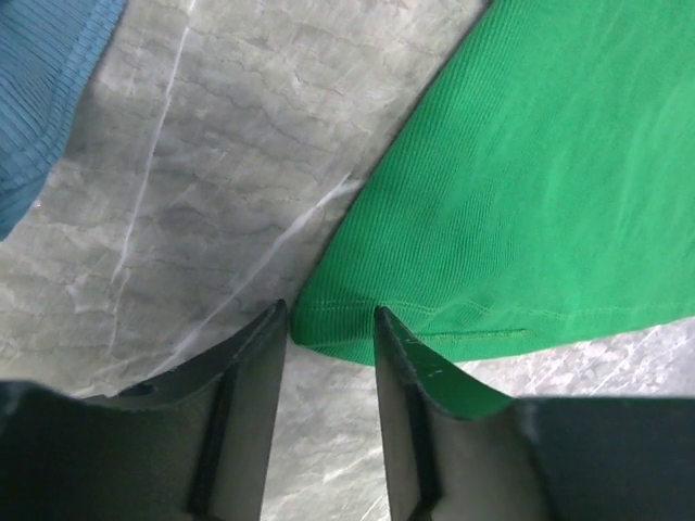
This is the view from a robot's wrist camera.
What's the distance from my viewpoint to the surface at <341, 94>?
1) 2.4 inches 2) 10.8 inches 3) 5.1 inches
3) 5.1 inches
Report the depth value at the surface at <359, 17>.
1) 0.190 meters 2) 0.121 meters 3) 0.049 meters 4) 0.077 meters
2) 0.121 meters
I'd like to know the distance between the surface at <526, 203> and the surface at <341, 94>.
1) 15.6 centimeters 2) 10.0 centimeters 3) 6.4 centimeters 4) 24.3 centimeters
2) 10.0 centimeters
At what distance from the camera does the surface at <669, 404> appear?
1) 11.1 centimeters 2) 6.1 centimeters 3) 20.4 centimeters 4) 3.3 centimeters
4) 3.3 centimeters
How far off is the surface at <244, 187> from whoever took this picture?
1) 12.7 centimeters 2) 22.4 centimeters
1) 12.7 centimeters
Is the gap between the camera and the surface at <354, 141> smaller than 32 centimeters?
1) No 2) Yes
2) Yes
